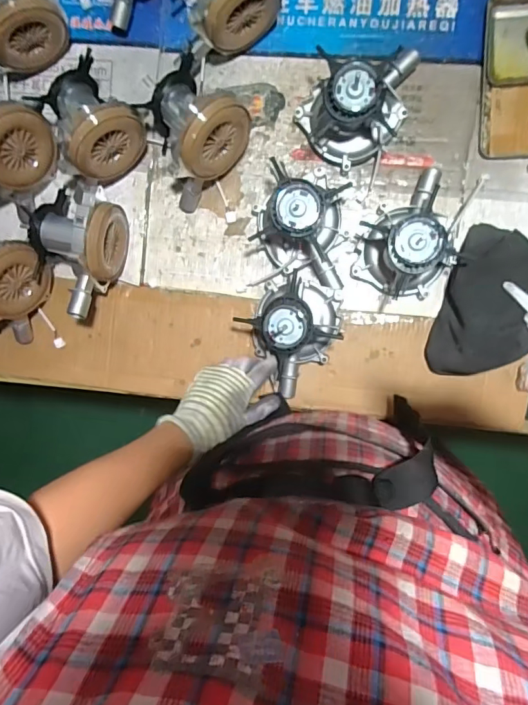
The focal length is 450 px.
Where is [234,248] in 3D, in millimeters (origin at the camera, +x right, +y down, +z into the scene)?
(-41, -144, 623)

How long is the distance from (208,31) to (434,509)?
55.9 centimetres

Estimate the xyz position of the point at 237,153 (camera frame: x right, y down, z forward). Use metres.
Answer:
(-0.035, -0.257, 0.580)

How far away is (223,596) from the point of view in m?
0.176

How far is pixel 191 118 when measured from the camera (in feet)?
1.661

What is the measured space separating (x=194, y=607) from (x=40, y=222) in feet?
1.738

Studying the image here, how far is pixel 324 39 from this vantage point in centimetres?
58.9

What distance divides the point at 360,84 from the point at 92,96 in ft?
1.098

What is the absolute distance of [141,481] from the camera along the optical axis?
44.7 centimetres

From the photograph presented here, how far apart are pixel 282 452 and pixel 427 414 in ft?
1.099

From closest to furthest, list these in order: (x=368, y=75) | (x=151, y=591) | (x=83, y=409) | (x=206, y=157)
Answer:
(x=151, y=591) < (x=368, y=75) < (x=206, y=157) < (x=83, y=409)

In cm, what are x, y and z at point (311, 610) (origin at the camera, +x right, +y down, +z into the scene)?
(1.8, 9.9, 17.3)

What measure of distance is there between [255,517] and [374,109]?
47.1cm

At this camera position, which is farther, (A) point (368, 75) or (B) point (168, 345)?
(B) point (168, 345)

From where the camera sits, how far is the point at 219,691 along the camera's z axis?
14.4 centimetres

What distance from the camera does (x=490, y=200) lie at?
584 millimetres

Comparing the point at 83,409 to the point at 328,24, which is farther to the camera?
the point at 83,409

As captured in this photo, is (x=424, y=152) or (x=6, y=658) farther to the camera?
(x=424, y=152)

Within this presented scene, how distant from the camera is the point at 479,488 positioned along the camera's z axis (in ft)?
1.554

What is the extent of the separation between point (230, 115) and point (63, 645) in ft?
1.755

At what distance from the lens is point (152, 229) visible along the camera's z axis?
0.635 metres

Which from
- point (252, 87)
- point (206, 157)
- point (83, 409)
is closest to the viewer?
point (206, 157)

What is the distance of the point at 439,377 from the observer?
0.600m
